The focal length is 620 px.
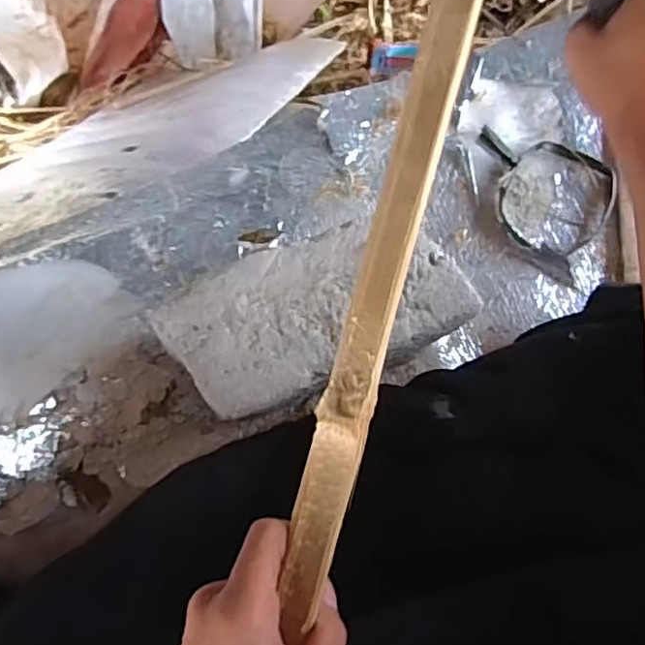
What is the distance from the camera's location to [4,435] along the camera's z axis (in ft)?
1.789

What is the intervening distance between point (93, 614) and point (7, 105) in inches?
43.03

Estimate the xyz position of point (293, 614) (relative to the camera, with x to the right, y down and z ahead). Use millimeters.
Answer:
(-13, 140, 288)

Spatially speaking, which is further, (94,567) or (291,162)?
(291,162)

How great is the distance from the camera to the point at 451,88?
0.300 m

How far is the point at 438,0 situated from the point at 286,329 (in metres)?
0.254

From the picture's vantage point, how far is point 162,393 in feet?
1.827

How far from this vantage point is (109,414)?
1.803 ft

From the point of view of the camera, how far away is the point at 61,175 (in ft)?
2.563

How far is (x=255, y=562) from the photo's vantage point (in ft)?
0.913

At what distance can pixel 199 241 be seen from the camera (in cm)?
59.7

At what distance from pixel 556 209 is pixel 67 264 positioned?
46.1 cm

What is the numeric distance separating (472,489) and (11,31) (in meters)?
1.057

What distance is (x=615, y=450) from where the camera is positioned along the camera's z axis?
0.357 m

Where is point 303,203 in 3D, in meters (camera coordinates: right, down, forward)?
(-0.014, -0.110, 0.607)

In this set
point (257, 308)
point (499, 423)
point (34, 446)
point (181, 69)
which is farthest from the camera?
point (181, 69)

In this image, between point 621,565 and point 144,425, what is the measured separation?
15.50 inches

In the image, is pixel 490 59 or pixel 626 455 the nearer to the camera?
pixel 626 455

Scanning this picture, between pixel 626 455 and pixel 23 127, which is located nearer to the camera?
pixel 626 455

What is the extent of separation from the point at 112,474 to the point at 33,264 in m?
0.204

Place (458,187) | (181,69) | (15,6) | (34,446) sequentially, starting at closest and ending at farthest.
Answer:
1. (34,446)
2. (458,187)
3. (15,6)
4. (181,69)

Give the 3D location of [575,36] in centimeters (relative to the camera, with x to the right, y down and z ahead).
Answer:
(14.7, -16.3, 35.4)

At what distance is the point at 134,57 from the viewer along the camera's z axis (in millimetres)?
1142
